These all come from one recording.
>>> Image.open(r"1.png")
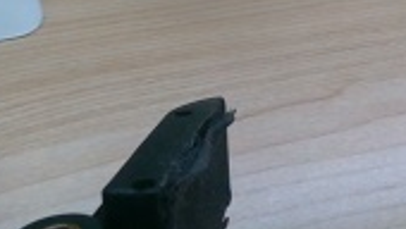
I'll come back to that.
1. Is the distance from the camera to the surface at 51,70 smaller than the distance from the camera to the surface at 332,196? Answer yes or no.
no
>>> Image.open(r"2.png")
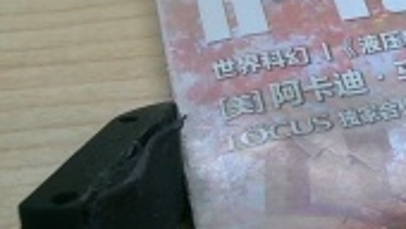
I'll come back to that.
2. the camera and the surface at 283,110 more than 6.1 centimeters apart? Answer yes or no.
yes
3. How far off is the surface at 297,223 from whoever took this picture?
9.2 centimeters
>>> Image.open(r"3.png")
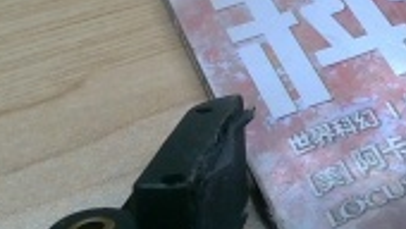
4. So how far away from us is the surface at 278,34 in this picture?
12.6 centimeters
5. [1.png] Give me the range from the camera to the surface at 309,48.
20.4 centimeters
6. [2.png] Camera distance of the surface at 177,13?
11.6 centimeters
